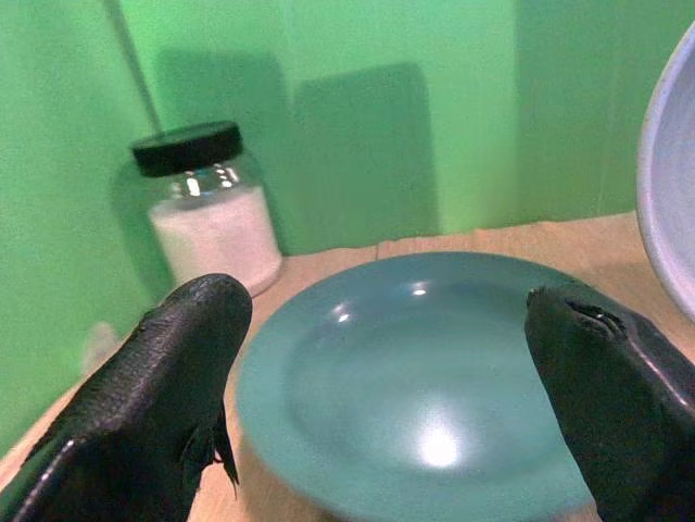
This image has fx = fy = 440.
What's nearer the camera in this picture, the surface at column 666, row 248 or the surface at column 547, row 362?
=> That would be the surface at column 547, row 362.
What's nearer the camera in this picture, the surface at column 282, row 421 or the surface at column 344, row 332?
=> That would be the surface at column 282, row 421.
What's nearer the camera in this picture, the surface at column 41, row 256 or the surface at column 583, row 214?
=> That would be the surface at column 41, row 256.
